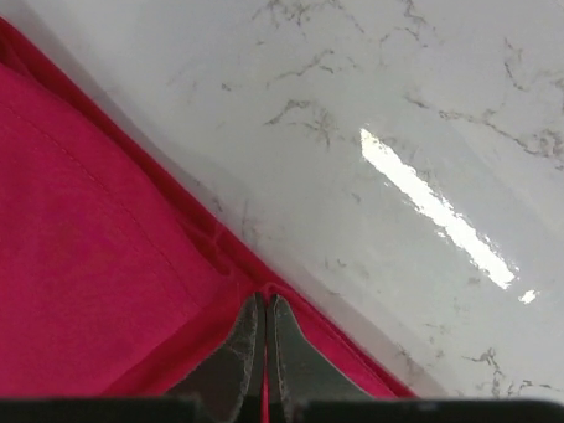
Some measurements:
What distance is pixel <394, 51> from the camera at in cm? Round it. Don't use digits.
Fourteen centimetres.
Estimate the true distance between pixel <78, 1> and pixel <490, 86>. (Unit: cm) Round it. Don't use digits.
Twelve centimetres.
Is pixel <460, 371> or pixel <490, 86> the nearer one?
Pixel <490, 86>.
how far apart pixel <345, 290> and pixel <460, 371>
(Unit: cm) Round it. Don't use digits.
Five centimetres.
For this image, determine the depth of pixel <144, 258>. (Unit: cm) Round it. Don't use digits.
Fifteen centimetres.
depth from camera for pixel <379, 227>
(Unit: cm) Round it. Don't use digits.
Sixteen centimetres.
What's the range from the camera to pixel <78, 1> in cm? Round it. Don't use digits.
Fourteen centimetres.
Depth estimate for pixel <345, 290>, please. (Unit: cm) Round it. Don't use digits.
Sixteen centimetres.
